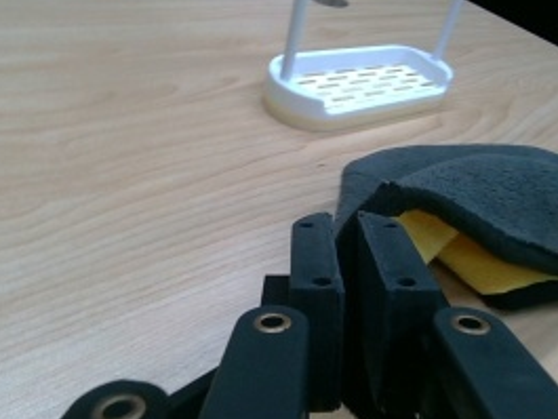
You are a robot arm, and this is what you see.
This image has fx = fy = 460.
- Given the spot at pixel 363,291 and the spot at pixel 470,274, return the one closer to the camera.
A. the spot at pixel 363,291
B. the spot at pixel 470,274
- A
- i need the depth for the spot at pixel 55,26
A. 0.207 m
B. 0.369 m
- B
- Tell me the depth offset from the spot at pixel 43,224 to the spot at pixel 321,123.
A. 0.023 m
B. 0.047 m
C. 0.095 m
D. 0.011 m
- C
